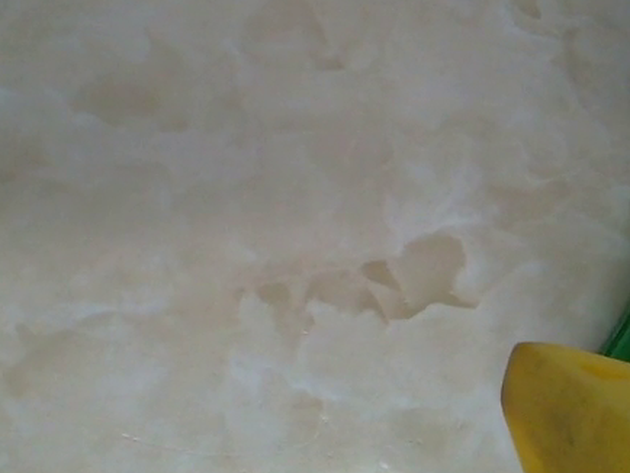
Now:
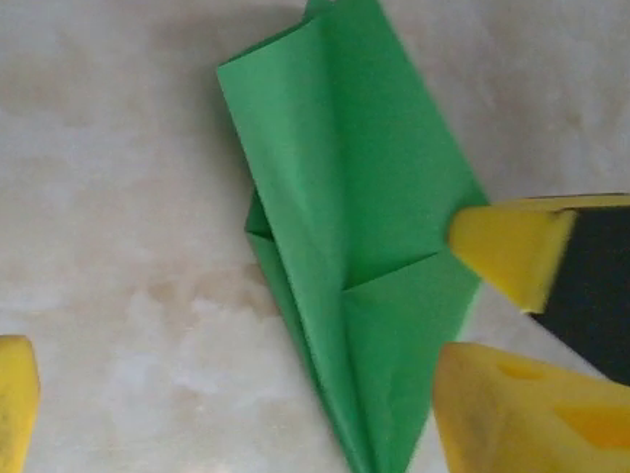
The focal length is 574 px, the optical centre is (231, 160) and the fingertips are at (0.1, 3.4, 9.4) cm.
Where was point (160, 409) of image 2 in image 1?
[278, 416]
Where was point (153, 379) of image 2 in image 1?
[268, 385]
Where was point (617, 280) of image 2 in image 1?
out of view
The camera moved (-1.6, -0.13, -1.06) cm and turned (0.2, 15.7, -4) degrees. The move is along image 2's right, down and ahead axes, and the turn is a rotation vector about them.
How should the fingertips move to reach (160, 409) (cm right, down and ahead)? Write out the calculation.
Match in image 1: (278, 416)
Lens distortion: small
Without the rotation = (278, 416) rotated by (-0.2, -15.7, 4) degrees = (101, 421)
Shift in x = 101 - 160 = -59 px
Pixels from centre = 101 - 231 = -130 px
Depth = (focal length · move right - pixels from centre · move ahead) / shift = (574 · (-1.6) - (-130) · (-1.06)) / (-59) = (-918.4 - 137.8) / (-59) = -1056.2 / (-59) = 17.9 cm
Right of the camera = (x - centre x) · depth / focal length = (160 - 231) · 17.9 / 574 = -2.2 cm
Down from the camera = (y - centre y) · depth / focal length = (409 - 160) · 17.9 / 574 = 7.8 cm
Offset = (right, down, depth) - fingertips = (-2.2, 7.8, 17.9) - (0.1, 3.4, 9.4) = (-2.3, 4.4, 8.5) cm
Would the fingertips close on that exact spot? no
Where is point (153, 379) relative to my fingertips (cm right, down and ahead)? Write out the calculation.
Match in image 1: (268, 385)
Lens distortion: small
Without the rotation = (268, 385) rotated by (-0.2, -15.7, 4) degrees = (92, 389)
Shift in x = 92 - 153 = -61 px
Pixels from centre = 92 - 231 = -139 px
Depth = (focal length · move right - pixels from centre · move ahead) / shift = (574 · (-1.6) - (-139) · (-1.06)) / (-61) = (-918.4 - 147.34) / (-61) = -1065.74 / (-61) = 17.5 cm
Right of the camera = (x - centre x) · depth / focal length = (153 - 231) · 17.5 / 574 = -2.4 cm
Down from the camera = (y - centre y) · depth / focal length = (379 - 160) · 17.5 / 574 = 6.7 cm
Offset = (right, down, depth) - fingertips = (-2.4, 6.7, 17.5) - (0.1, 3.4, 9.4) = (-2.5, 3.3, 8.1) cm
Would the fingertips close on that exact spot? no
